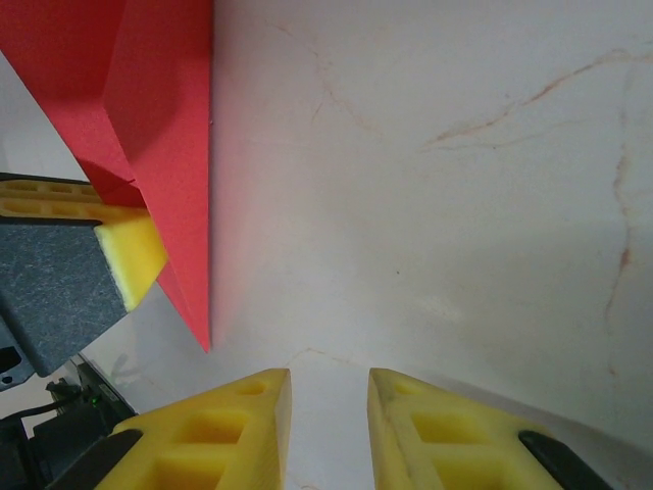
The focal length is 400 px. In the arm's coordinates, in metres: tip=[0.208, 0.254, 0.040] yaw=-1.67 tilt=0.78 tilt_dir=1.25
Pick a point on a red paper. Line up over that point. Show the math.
Red paper: at (116, 71)
Where the gripper would land: (405, 339)
Gap right in the picture ≈ -0.080 m
Gap up in the picture ≈ 0.073 m
Picture right, in the arm's axes = (cos(yaw), sin(yaw)) = (cos(-1.67), sin(-1.67)) = (-0.099, -0.995)
Picture up, in the arm's axes = (-sin(yaw), cos(yaw)) = (0.995, -0.099)
Move = gap right × picture right + gap up × picture up = -0.080 × (-0.099, -0.995) + 0.073 × (0.995, -0.099) = (0.081, 0.072) m
Target = tip + move = (0.208, 0.254) + (0.081, 0.072) = (0.289, 0.326) m
Distance to move = √(0.081² + 0.072²) = 0.108 m
Lined up before the move (within 0.02 m)? 0.108 ≥ 0.02, so no
